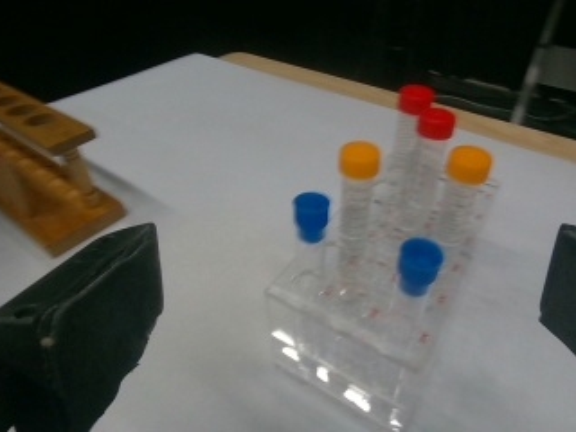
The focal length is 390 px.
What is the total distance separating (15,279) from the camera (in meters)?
0.30

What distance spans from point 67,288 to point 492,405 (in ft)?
0.76

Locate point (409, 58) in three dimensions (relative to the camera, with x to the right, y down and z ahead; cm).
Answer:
(52.4, -67.8, 164.9)

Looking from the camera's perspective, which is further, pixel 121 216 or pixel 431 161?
pixel 121 216

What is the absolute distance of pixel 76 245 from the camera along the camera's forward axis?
12.82 inches

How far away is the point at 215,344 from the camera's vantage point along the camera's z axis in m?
0.25

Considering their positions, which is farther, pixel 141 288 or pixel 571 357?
pixel 571 357

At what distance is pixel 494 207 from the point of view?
344 millimetres

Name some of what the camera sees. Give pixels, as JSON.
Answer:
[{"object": "clear rack", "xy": [371, 360]}]

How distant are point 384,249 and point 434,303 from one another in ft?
0.14

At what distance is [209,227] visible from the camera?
33.9 cm

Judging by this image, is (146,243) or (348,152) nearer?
(146,243)

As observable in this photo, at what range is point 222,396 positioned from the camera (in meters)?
0.22

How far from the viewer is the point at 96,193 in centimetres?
33.7

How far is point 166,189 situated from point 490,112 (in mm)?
1877

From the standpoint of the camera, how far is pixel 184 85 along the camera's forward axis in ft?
1.92

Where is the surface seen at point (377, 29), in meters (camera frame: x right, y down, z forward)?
(0.364, -0.758, 1.566)

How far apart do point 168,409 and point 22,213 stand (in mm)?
214
